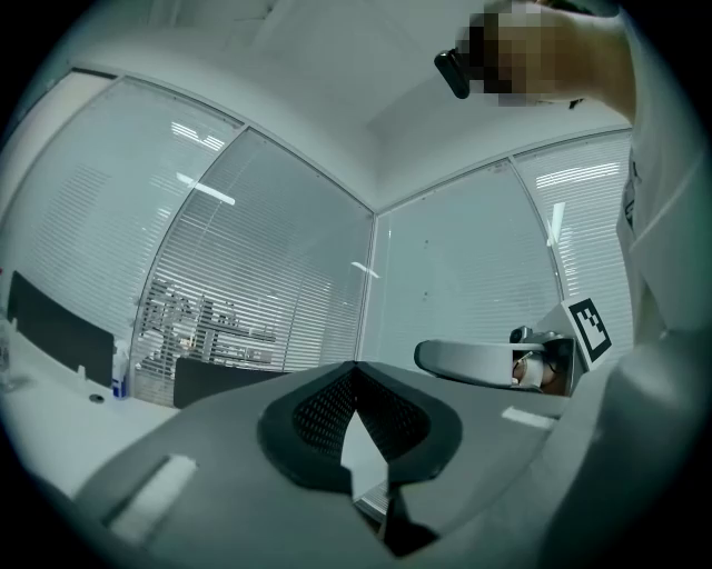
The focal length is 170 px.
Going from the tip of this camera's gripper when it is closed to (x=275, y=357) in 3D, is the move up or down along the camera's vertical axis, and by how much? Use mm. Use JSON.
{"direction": "down", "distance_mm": 346}

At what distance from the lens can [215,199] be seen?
2.156ft

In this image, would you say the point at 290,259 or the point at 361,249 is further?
the point at 361,249

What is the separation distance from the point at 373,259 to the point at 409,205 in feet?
1.752

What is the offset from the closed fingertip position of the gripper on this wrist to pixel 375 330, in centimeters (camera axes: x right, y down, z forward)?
(12.2, 28.7, 101.4)

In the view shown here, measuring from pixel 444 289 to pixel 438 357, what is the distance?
0.866 meters

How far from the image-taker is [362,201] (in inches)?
54.32

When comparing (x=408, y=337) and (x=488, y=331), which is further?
(x=408, y=337)

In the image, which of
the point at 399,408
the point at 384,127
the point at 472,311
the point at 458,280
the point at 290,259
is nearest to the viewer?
the point at 399,408

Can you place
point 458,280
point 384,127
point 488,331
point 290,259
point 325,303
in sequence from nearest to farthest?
point 488,331, point 458,280, point 290,259, point 325,303, point 384,127

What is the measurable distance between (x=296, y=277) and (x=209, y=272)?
0.451 metres

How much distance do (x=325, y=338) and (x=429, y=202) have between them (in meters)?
1.185

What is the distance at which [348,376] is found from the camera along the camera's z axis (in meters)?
0.095

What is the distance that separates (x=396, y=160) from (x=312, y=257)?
1443mm

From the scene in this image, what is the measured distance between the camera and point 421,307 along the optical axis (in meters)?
0.938

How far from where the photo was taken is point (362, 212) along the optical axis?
54.68 inches

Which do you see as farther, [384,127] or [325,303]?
[384,127]

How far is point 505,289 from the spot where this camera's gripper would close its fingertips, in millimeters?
865

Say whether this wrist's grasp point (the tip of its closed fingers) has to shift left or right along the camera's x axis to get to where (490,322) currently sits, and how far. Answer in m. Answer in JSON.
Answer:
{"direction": "right", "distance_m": 0.611}

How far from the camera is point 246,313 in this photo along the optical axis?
0.726 meters

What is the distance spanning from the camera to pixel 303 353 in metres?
0.892

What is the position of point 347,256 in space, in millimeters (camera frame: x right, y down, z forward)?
(-66, -187, 1219)

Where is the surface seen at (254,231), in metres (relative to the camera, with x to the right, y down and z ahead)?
(-0.547, -0.267, 0.794)

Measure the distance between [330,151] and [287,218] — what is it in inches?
31.64

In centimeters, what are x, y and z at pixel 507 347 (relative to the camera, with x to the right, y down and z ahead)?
(10.8, 4.7, 9.1)

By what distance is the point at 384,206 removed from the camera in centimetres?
139.3

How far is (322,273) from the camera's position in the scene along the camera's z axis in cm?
105.1
